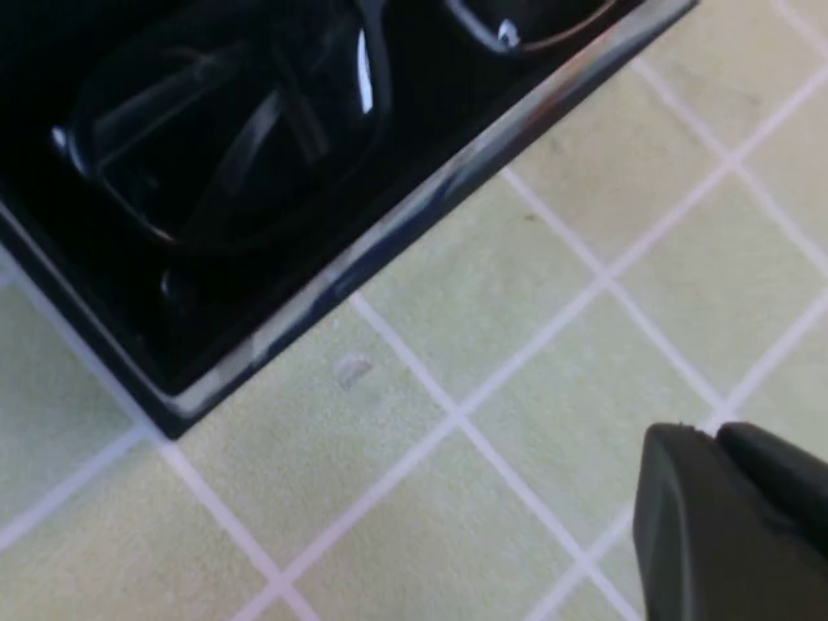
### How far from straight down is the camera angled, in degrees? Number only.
21

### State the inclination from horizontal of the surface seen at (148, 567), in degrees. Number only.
0

